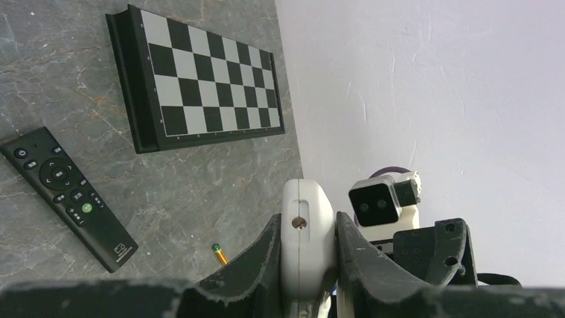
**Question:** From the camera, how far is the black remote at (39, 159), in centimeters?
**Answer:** 27.6 centimeters

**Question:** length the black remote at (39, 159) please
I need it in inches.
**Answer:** 5.8 inches

